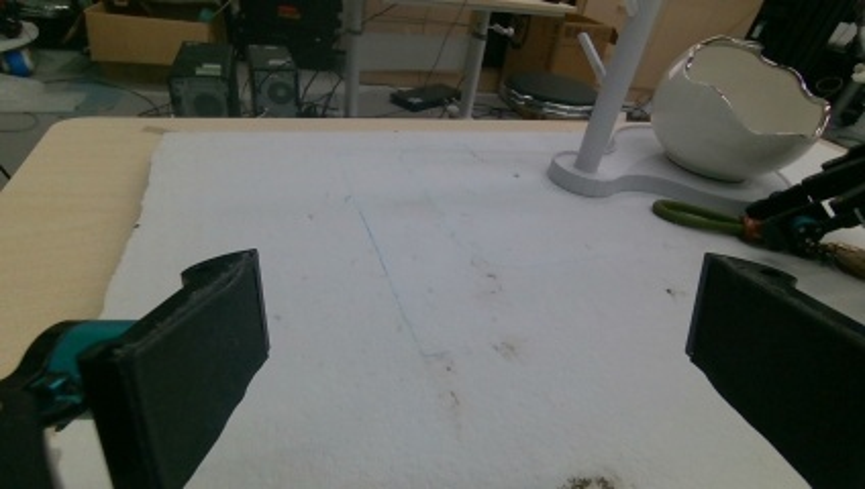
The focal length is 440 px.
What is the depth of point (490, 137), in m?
0.444
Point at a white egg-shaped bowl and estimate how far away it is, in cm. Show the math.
Position in the image: (729, 125)
Edges: (677, 59), (784, 165)
Size in the image = sqrt((784 - 677)^2 + (165 - 59)^2) = 151 px
Actual size ≈ 12.7 cm
Distance from the camera = focal length * actual size / size in the image = 440 * 12.7 / 151 = 37.0 cm
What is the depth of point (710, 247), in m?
0.330
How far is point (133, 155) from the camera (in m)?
0.356
